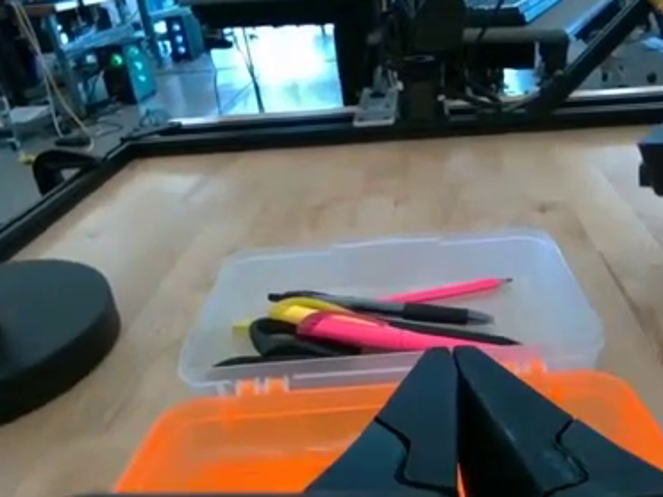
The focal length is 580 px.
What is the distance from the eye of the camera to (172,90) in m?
3.85

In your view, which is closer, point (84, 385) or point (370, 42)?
point (84, 385)

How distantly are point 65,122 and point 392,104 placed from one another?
3.33m

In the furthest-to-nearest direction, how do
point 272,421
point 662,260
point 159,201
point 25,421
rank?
point 159,201 → point 662,260 → point 25,421 → point 272,421

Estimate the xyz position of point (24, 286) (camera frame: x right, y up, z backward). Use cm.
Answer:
(-20.7, -2.6, -41.4)

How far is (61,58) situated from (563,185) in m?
3.70

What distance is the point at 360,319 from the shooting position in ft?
1.11

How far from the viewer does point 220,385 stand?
0.972ft

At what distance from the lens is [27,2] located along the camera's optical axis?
3.62m

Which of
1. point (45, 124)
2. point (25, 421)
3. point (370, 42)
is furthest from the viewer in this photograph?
point (45, 124)

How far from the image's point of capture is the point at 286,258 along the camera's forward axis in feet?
1.28

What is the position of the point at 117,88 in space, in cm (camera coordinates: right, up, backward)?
(-136.4, 102.5, -390.5)

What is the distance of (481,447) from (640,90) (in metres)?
0.75

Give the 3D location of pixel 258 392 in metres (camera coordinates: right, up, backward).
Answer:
(-0.035, -0.070, -0.284)

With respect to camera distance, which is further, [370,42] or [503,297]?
[370,42]

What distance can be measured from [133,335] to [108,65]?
390.8cm

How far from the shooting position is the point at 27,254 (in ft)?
1.74

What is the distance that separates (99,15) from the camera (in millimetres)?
4090

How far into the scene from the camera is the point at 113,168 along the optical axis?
0.70 metres

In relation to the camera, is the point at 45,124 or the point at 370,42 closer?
the point at 370,42

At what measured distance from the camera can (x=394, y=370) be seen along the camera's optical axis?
0.28 metres

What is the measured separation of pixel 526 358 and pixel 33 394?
271mm

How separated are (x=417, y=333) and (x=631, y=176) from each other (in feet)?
1.06
